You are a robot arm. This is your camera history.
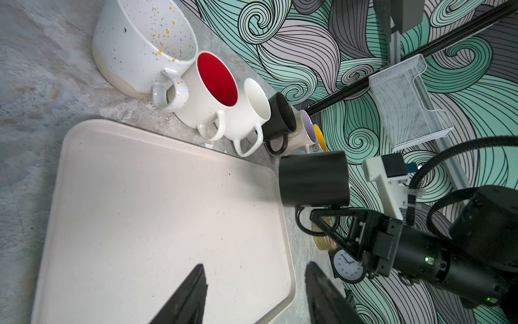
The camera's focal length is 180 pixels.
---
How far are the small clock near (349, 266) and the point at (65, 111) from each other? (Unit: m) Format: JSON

{"result_m": 0.729}

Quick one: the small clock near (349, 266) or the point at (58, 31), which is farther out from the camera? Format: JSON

{"result": "small clock near (349, 266)"}

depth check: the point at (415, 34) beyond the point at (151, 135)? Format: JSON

{"result": true}

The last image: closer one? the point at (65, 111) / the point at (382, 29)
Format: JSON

{"result": "point at (65, 111)"}

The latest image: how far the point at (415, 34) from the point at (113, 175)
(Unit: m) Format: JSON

{"result_m": 0.898}

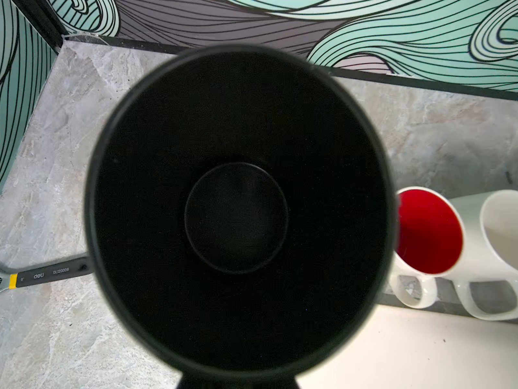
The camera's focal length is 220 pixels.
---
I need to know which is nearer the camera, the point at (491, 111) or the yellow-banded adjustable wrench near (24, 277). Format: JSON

{"result": "yellow-banded adjustable wrench near (24, 277)"}

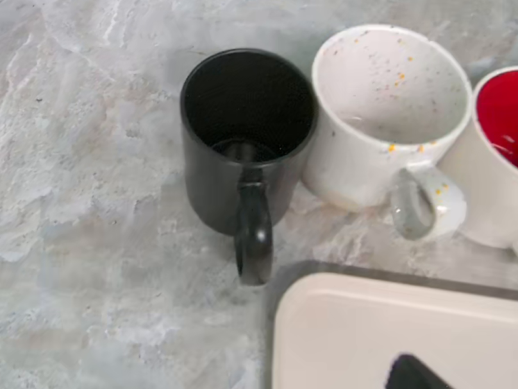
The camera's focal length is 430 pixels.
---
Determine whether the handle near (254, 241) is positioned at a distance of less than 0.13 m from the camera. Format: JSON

{"result": false}

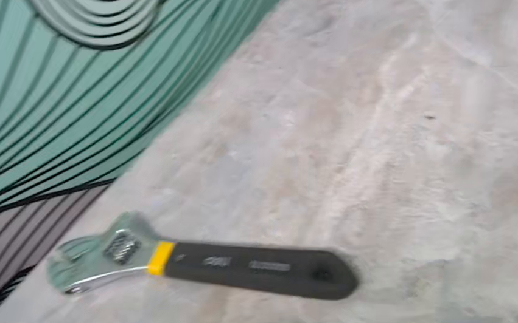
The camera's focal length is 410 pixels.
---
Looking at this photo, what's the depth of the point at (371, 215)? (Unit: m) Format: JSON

{"result_m": 0.209}

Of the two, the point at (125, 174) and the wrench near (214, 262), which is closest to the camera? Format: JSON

{"result": "wrench near (214, 262)"}

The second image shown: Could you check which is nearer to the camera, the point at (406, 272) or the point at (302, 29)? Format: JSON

{"result": "point at (406, 272)"}

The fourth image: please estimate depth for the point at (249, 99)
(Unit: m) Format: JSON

{"result_m": 0.290}

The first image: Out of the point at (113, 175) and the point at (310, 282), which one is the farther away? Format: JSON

{"result": "point at (113, 175)"}

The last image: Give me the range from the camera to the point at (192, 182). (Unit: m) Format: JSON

{"result_m": 0.252}

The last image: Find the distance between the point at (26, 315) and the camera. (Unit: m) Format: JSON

{"result_m": 0.217}

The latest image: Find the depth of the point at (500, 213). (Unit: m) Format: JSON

{"result_m": 0.192}

